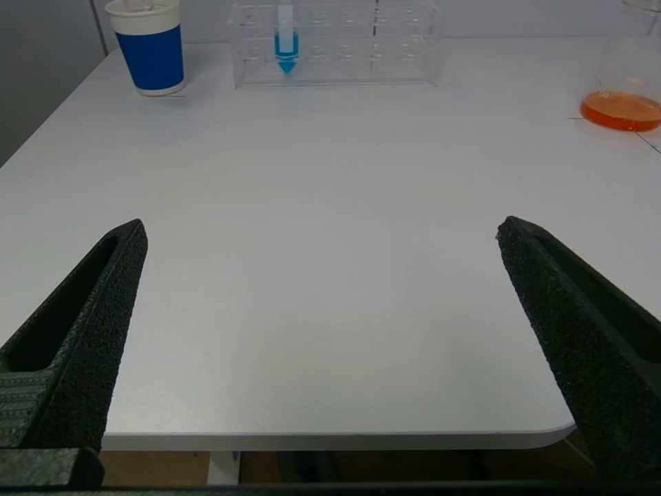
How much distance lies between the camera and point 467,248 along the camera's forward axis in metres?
0.318

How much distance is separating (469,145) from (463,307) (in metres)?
0.202

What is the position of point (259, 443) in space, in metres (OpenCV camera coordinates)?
(-0.035, 0.097, 0.219)

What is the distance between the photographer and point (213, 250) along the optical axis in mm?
311

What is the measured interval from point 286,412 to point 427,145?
0.952 ft

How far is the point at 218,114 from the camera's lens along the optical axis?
46.7 centimetres

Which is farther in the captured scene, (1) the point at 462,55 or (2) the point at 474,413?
(1) the point at 462,55

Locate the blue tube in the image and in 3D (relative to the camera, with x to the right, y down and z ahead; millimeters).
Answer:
(285,44), at (-53, -239, 516)

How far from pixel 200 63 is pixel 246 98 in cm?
13.7

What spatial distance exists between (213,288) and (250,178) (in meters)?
0.127

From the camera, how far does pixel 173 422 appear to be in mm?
218

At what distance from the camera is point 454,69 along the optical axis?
0.563 meters

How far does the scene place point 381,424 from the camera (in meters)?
0.223

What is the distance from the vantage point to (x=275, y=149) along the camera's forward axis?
413 millimetres

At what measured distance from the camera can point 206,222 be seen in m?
0.333

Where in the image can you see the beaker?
[631,83]

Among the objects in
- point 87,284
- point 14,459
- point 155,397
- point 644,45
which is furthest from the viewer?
point 644,45

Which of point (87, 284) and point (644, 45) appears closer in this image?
point (87, 284)

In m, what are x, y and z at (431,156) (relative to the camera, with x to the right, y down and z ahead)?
(0.090, -0.083, 0.408)
